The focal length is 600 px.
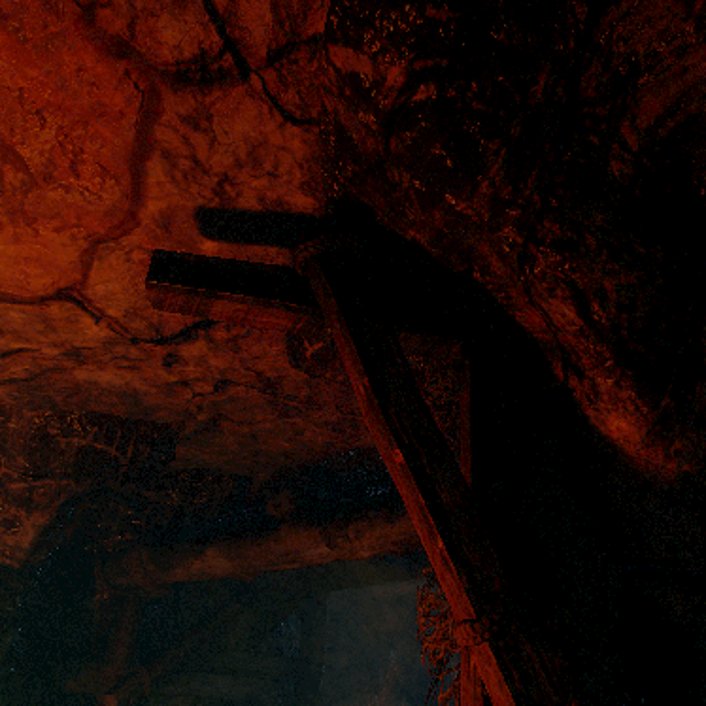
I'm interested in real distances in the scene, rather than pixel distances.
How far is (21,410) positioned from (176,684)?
314cm

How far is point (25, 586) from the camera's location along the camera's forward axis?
16.2ft

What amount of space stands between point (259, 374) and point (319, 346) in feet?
2.41

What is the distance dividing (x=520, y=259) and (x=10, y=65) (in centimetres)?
171

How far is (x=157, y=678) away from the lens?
530 centimetres

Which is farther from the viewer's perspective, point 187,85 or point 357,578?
point 357,578

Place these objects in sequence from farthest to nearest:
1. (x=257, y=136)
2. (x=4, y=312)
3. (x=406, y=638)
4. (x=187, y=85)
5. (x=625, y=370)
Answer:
(x=406, y=638), (x=4, y=312), (x=257, y=136), (x=187, y=85), (x=625, y=370)

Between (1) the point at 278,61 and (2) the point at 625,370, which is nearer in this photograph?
(2) the point at 625,370

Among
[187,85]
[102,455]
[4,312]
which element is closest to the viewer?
[187,85]

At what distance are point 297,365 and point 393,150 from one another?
173 centimetres

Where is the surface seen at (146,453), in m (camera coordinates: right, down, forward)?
(-1.54, 0.82, 4.82)

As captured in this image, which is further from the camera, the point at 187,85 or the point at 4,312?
the point at 4,312

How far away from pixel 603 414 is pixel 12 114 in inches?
89.7

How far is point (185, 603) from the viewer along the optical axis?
644cm

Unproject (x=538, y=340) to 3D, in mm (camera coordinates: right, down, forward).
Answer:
(704, -34, 2205)

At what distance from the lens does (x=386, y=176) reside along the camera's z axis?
228 cm

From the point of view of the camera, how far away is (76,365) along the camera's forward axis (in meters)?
3.97

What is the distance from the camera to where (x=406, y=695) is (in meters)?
9.26

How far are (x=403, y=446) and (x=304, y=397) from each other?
204 centimetres

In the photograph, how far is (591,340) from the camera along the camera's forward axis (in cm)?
197

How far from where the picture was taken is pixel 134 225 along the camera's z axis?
110 inches

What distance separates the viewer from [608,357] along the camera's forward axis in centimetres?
196

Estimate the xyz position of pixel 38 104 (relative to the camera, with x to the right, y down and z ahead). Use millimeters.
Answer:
(-1027, -802, 2343)
